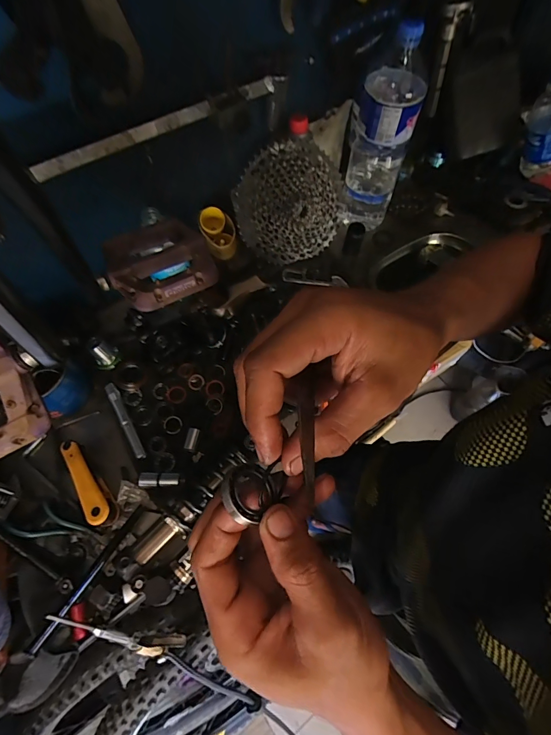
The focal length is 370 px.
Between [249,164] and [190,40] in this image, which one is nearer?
[190,40]

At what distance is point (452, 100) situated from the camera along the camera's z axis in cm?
75.7

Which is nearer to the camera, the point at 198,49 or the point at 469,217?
the point at 198,49

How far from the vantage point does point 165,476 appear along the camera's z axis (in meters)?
0.513

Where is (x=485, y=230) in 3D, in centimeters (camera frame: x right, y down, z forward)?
(40.0, -26.0, 70.6)

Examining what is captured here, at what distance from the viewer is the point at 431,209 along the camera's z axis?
0.754 m

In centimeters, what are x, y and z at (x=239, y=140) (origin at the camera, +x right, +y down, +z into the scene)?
(-5.3, -33.8, 55.2)

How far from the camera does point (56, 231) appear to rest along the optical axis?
522 mm

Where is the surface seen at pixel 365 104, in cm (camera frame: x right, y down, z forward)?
(13.4, -39.1, 55.1)

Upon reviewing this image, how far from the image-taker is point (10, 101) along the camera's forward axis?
0.359m

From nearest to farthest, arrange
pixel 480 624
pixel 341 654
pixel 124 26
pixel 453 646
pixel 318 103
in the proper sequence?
pixel 341 654, pixel 480 624, pixel 453 646, pixel 124 26, pixel 318 103

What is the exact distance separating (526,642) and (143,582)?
0.371 meters

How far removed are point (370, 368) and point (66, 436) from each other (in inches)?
21.05

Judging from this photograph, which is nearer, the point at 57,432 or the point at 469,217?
the point at 57,432

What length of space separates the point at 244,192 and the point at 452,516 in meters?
0.551

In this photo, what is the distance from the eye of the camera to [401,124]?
1.802ft

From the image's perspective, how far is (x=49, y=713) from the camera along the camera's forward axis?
0.600 meters

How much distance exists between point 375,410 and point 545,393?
0.185 m

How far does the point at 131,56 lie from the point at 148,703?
0.908m

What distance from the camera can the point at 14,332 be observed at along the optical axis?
1.808 ft

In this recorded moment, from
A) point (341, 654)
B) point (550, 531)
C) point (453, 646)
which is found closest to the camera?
point (341, 654)

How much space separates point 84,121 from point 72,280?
0.757 feet

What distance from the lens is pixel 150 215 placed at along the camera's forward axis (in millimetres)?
538
